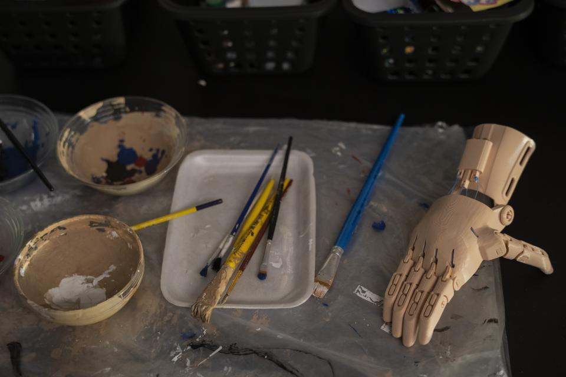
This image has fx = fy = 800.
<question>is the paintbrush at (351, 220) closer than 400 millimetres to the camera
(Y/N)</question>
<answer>N</answer>
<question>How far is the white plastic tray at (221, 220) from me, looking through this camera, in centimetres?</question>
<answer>I'd say 91.6 centimetres.</answer>
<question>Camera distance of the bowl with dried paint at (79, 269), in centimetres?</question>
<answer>I'd estimate 85.8 centimetres.</answer>
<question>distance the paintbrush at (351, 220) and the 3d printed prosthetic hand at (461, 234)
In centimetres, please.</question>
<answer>Close to 13.1 centimetres.</answer>
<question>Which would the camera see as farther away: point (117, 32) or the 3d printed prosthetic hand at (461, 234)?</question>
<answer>Point (117, 32), by depth.</answer>
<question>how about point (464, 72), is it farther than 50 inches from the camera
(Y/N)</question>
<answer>N</answer>
